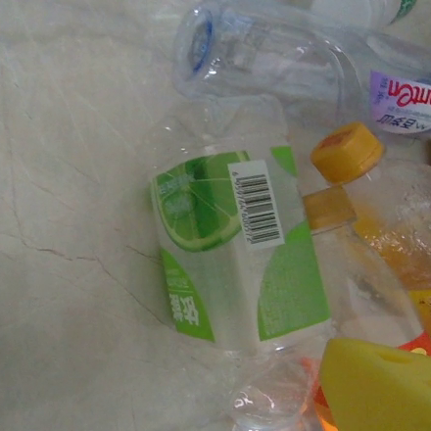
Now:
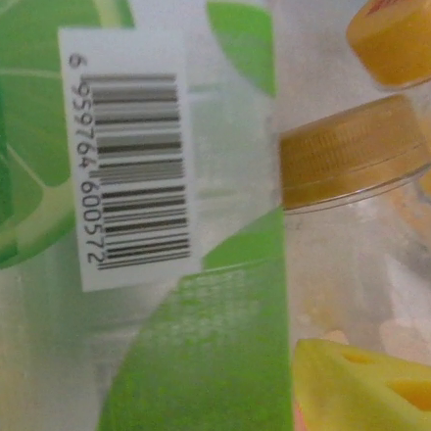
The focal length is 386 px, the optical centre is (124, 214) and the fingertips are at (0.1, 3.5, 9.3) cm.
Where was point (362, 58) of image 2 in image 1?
[318, 168]
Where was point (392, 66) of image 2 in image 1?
[333, 173]
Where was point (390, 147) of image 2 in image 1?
[337, 208]
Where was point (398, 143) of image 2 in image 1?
[341, 207]
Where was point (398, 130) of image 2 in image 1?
[340, 201]
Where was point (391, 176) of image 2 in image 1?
[338, 221]
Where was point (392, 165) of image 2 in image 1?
[338, 216]
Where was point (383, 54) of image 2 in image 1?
[328, 168]
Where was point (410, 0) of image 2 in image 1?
[338, 145]
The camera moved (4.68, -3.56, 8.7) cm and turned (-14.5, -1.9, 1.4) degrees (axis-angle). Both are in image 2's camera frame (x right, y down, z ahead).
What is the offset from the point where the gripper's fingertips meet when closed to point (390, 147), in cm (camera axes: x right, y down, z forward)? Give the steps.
In image 1: (337, 208)
Lens distortion: small
Without the rotation = (337, 208) rotated by (14.5, 1.9, -1.4) degrees = (361, 101)
Shift in y = 101 - 147 = -46 px
Pixels from centre = 101 - 214 = -113 px
Depth = (focal length * move down - pixels from centre * move ahead) / shift = (386 * (-3.56) - (-113) * 8.7) / (-46) = (-1374.16 - (-983.1)) / (-46) = -391.06 / (-46) = 8.5 cm
Right of the camera = (x - centre x) * depth / focal length = (390 - 124) * 8.5 / 386 = 5.9 cm
Down from the camera = (y - centre y) * depth / focal length = (147 - 214) * 8.5 / 386 = -1.5 cm
Offset = (right, down, depth) - fingertips = (5.9, -1.5, 8.5) - (0.1, 3.5, 9.3) = (5.8, -5.0, -0.8) cm
If I closed now, would that point be between the fingertips? no
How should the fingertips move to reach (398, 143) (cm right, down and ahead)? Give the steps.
In image 1: (341, 207)
Lens distortion: small
Without the rotation = (341, 207) rotated by (14.5, 1.9, -1.4) degrees = (366, 100)
Shift in y = 100 - 143 = -43 px
Pixels from centre = 100 - 214 = -114 px
Depth = (focal length * move down - pixels from centre * move ahead) / shift = (386 * (-3.56) - (-114) * 8.7) / (-43) = (-1374.16 - (-991.8)) / (-43) = -382.36 / (-43) = 8.9 cm
Right of the camera = (x - centre x) * depth / focal length = (398 - 124) * 8.9 / 386 = 6.3 cm
Down from the camera = (y - centre y) * depth / focal length = (143 - 214) * 8.9 / 386 = -1.6 cm
Offset = (right, down, depth) - fingertips = (6.3, -1.6, 8.9) - (0.1, 3.5, 9.3) = (6.2, -5.1, -0.4) cm
If I closed now, would that point be between the fingertips? no
